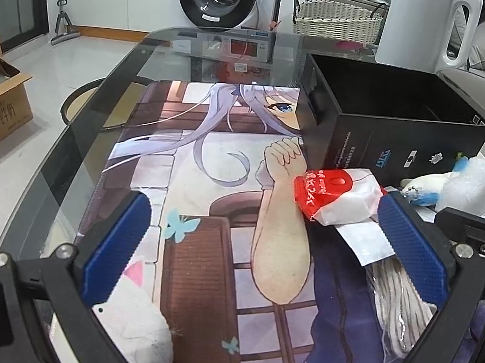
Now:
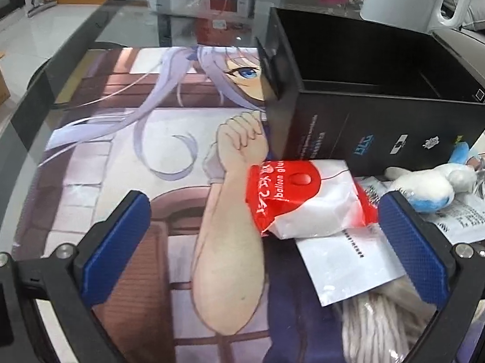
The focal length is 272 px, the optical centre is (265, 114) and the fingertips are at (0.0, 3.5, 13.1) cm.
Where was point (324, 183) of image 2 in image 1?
[355, 183]
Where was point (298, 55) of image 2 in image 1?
[334, 89]
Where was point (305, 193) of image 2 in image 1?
[342, 189]
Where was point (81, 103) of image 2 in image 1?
[140, 123]
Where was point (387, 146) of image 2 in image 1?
[401, 160]
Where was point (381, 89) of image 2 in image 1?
[398, 115]
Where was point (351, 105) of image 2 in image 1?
[374, 125]
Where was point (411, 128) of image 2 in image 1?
[419, 146]
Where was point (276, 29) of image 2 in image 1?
[313, 70]
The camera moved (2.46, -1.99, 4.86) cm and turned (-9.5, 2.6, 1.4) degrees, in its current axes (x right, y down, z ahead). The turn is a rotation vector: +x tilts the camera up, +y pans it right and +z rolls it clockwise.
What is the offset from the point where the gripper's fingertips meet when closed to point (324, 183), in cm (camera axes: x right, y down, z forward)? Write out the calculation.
Match in image 1: (355, 183)
Lens distortion: small
Without the rotation = (355, 183) rotated by (9.5, -2.6, -1.4) degrees = (340, 134)
Disparity in y = 134 - 183 = -49 px
Pixels from centre = 134 - 114 = 20 px
Depth = (focal length * move down - pixels from centre * move ahead) / disparity = (272 * (-1.99) - 20 * 4.86) / (-49) = (-541.28 - 97.2) / (-49) = -638.48 / (-49) = 13.0 cm
Right of the camera = (x - centre x) * depth / focal length = (324 - 265) * 13.0 / 272 = 2.8 cm
Down from the camera = (y - centre y) * depth / focal length = (183 - 114) * 13.0 / 272 = 3.3 cm
Offset = (right, down, depth) - fingertips = (2.8, 3.3, 13.0) - (0.0, 3.5, 13.1) = (2.8, -0.2, -0.1) cm
Between the fingers? maybe
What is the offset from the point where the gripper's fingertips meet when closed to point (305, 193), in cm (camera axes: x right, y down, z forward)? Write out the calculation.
Match in image 1: (342, 189)
Lens distortion: small
Without the rotation = (342, 189) rotated by (9.5, -2.6, -1.4) degrees = (328, 140)
Disparity in y = 140 - 193 = -53 px
Pixels from centre = 140 - 114 = 26 px
Depth = (focal length * move down - pixels from centre * move ahead) / disparity = (272 * (-1.99) - 26 * 4.86) / (-53) = (-541.28 - 126.36) / (-53) = -667.64 / (-53) = 12.6 cm
Right of the camera = (x - centre x) * depth / focal length = (305 - 265) * 12.6 / 272 = 1.9 cm
Down from the camera = (y - centre y) * depth / focal length = (193 - 114) * 12.6 / 272 = 3.7 cm
Offset = (right, down, depth) - fingertips = (1.9, 3.7, 12.6) - (0.0, 3.5, 13.1) = (1.9, 0.2, -0.5) cm
Between the fingers? yes
